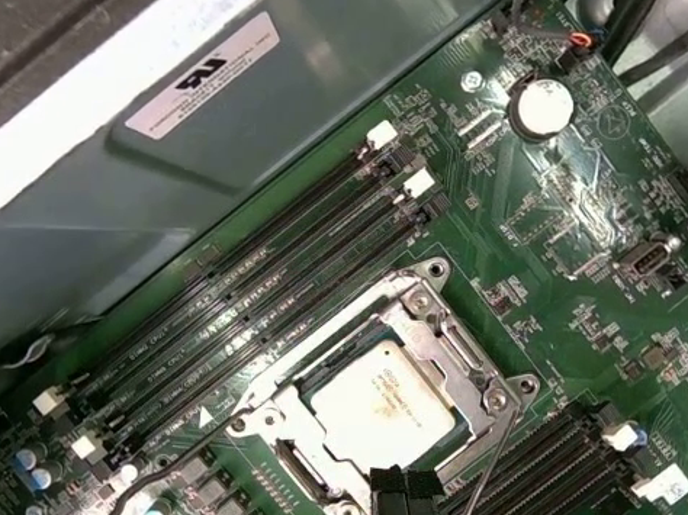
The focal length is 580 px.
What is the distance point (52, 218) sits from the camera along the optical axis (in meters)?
0.111

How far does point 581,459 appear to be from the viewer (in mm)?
208

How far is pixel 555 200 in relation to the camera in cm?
21.0

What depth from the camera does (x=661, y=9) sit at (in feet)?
0.729

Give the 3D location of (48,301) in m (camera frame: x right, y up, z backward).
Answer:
(-0.083, -0.012, -0.164)

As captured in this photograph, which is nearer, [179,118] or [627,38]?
[179,118]

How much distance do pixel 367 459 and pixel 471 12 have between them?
0.543 feet

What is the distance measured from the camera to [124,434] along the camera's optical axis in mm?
214

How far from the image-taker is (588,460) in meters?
0.208

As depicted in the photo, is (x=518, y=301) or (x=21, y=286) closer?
(x=21, y=286)

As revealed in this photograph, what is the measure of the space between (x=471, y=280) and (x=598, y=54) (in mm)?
96

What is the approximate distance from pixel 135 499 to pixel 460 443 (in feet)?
0.410

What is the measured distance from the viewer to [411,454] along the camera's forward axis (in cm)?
20.7

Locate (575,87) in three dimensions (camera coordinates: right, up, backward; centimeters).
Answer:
(8.5, 6.2, -20.8)

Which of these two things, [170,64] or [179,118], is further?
[179,118]

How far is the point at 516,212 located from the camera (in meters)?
0.210

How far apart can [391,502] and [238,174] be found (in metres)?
0.104
